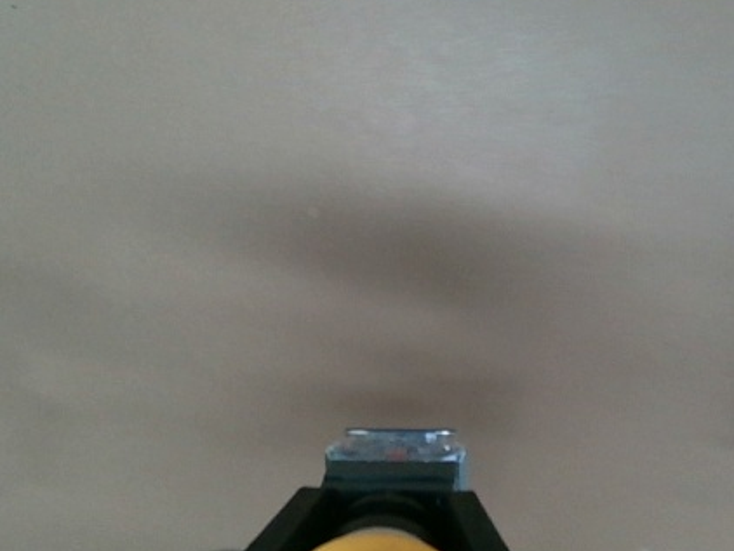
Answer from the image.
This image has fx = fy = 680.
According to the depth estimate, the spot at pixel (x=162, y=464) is 0.332 m from the camera.
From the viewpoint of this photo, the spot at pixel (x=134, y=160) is 0.306 m away.
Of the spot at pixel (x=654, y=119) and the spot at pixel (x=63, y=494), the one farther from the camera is the spot at pixel (x=63, y=494).
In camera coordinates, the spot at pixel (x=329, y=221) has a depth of 0.300 m.
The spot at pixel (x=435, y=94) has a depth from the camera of 0.284 m.
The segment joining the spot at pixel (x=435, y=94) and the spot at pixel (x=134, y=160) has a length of 0.135 m.
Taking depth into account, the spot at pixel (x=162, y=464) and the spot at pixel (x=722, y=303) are 0.271 m apart.
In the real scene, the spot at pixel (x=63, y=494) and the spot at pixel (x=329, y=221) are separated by 0.190 m, point to point.
